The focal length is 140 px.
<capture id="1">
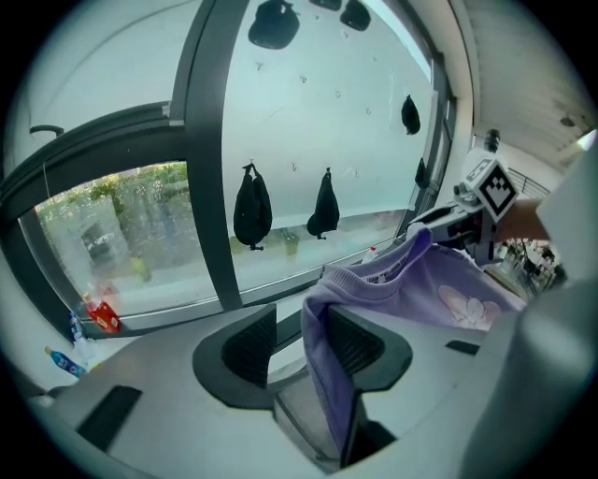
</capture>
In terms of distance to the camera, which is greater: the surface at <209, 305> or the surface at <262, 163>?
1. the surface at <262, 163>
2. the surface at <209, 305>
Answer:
2
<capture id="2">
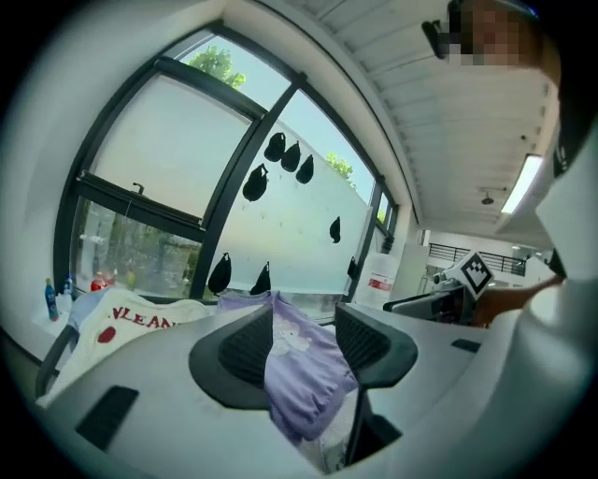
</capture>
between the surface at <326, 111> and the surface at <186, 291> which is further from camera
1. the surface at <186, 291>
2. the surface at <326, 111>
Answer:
2
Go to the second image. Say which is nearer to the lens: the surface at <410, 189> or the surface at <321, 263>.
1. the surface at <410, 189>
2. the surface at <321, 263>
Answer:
2
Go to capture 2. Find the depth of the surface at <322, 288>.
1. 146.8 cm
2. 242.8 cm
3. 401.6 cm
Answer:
1
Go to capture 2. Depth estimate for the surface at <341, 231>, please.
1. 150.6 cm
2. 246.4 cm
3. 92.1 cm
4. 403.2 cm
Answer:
1
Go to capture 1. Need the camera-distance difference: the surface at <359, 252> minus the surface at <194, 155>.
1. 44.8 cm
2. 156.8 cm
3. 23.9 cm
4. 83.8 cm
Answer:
4
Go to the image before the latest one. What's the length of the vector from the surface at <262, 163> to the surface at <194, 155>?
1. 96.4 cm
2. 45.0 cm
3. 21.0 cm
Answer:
3
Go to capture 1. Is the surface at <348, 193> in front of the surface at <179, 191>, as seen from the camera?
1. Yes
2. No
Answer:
2
